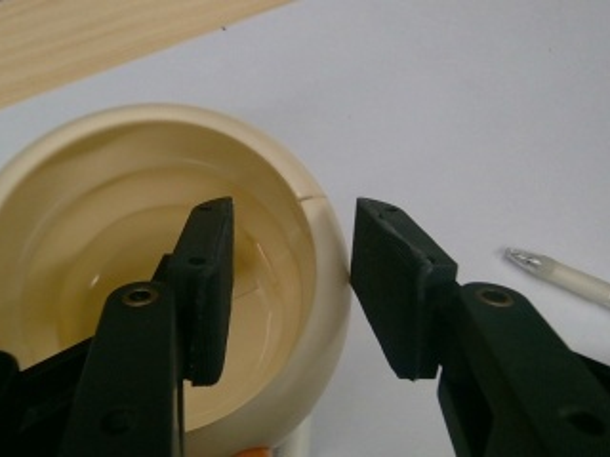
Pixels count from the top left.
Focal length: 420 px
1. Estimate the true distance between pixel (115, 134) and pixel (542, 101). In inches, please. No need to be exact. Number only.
11
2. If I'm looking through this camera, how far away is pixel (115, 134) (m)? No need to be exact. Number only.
0.10
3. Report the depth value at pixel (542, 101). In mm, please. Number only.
283
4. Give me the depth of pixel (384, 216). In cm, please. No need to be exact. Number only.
9
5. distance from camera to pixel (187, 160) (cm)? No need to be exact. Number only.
11
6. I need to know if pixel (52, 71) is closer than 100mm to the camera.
no
